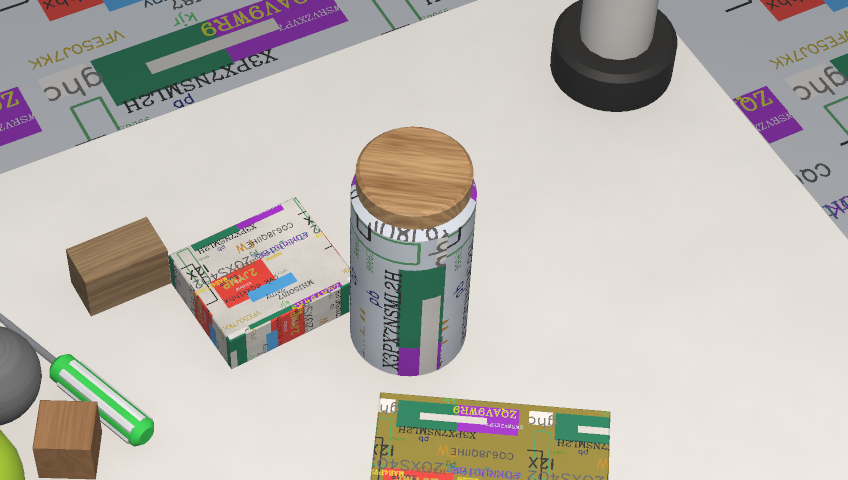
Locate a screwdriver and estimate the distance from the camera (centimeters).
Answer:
(95, 390), 118.5 centimeters

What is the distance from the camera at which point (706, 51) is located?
2471 mm

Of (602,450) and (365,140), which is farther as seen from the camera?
(365,140)

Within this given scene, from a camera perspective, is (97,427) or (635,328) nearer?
(97,427)

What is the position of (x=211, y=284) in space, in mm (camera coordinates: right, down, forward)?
(-124, 26, 1221)

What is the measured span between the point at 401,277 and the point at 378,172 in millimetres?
62

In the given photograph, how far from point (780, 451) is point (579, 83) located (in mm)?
284

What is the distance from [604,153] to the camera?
4.369 ft

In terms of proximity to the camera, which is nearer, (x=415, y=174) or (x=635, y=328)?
(x=415, y=174)

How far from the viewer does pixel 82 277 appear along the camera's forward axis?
121.7 centimetres

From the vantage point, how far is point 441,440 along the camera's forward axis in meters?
1.108

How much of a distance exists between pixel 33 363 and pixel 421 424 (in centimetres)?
22.5

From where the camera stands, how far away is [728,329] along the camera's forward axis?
1.248 metres

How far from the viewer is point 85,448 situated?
1145 millimetres

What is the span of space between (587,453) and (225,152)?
0.347m

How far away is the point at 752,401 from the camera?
1.216 metres

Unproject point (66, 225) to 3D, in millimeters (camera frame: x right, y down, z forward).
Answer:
(-219, -9, 1282)

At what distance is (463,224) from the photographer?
3.685 ft
